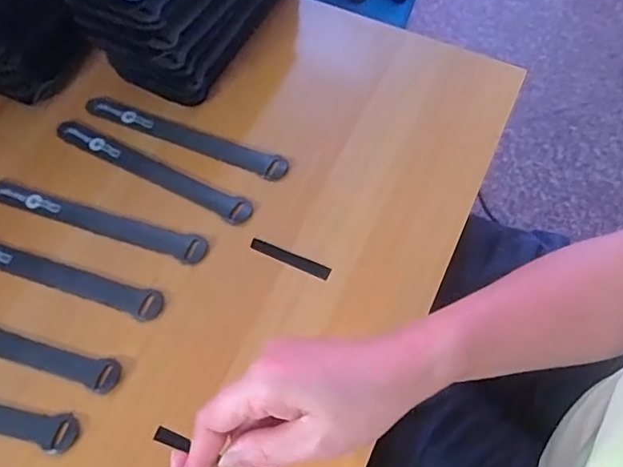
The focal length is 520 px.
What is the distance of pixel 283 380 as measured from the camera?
0.248m

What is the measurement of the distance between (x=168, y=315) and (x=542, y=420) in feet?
1.069

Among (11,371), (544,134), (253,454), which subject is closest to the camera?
(253,454)

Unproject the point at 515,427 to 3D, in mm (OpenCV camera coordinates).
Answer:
(172, 163, 412)

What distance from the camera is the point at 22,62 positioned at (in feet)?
1.730

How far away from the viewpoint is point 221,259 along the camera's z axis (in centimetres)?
45.5

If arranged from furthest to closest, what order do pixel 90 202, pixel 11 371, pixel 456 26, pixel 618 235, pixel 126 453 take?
pixel 456 26 → pixel 90 202 → pixel 11 371 → pixel 126 453 → pixel 618 235

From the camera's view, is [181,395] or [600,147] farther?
[600,147]

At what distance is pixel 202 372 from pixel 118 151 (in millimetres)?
229

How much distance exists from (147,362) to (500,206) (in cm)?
85.3

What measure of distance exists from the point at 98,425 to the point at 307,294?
181 millimetres

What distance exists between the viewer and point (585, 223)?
3.518ft

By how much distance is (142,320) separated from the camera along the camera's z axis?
43.6 centimetres

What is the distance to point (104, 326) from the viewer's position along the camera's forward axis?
437 mm

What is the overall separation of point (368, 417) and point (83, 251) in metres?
0.320

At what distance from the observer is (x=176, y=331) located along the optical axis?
43.1 cm

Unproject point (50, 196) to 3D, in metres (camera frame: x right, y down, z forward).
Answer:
(-0.228, -0.030, 0.504)

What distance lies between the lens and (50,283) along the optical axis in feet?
1.515

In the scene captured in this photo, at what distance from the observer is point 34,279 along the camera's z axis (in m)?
0.466

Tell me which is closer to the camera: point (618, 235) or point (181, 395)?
point (618, 235)

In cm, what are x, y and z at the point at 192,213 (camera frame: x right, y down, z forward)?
(-10.1, -1.6, 47.8)

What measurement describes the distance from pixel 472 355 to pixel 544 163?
3.296 ft

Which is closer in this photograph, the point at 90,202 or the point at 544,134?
the point at 90,202
